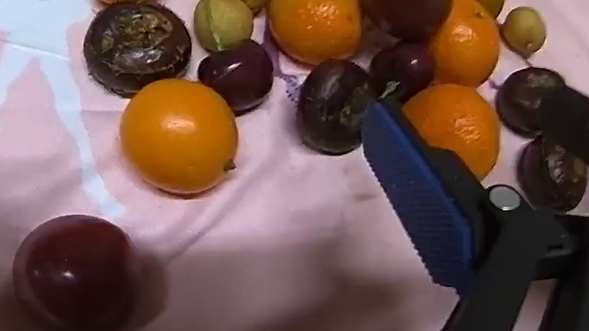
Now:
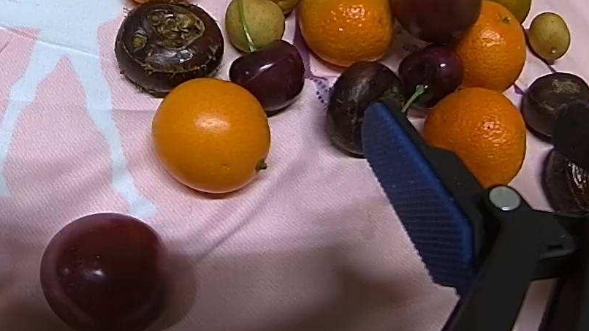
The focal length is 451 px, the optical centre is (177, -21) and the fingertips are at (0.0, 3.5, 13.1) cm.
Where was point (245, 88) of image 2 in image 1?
[213, 87]
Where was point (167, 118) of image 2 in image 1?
[134, 119]
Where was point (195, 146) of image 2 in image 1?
[162, 147]
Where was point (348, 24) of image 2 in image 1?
[317, 22]
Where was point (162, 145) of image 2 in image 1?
[129, 146]
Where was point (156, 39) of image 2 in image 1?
[124, 40]
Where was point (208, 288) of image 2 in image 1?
[181, 289]
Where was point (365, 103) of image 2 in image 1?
[335, 100]
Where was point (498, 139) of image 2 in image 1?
[470, 135]
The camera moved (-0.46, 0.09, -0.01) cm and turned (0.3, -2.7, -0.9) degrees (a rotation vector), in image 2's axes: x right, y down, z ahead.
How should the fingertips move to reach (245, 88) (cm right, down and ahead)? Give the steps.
In image 1: (213, 87)
Lens distortion: too large to triangulate
Depth by eye: about 15.6 cm
Right of the camera = (x - centre x) * depth / focal length = (245 - 177) * 15.6 / 451 = 2.4 cm
Down from the camera = (y - centre y) * depth / focal length = (88 - (-21)) * 15.6 / 451 = 3.8 cm
From the fingertips = (right, down, depth) - fingertips = (2.4, 3.8, 15.6) - (0.0, 3.5, 13.1) = (2.4, 0.3, 2.5) cm
Between the fingers? no
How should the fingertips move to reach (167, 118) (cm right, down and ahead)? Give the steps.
In image 1: (134, 119)
Lens distortion: too large to triangulate
Depth by eye: about 13.5 cm
Right of the camera = (x - centre x) * depth / focal length = (167 - 177) * 13.5 / 451 = -0.3 cm
Down from the camera = (y - centre y) * depth / focal length = (118 - (-21)) * 13.5 / 451 = 4.2 cm
From the fingertips = (right, down, depth) - fingertips = (-0.3, 4.2, 13.5) - (0.0, 3.5, 13.1) = (-0.3, 0.7, 0.4) cm
Between the fingers? yes
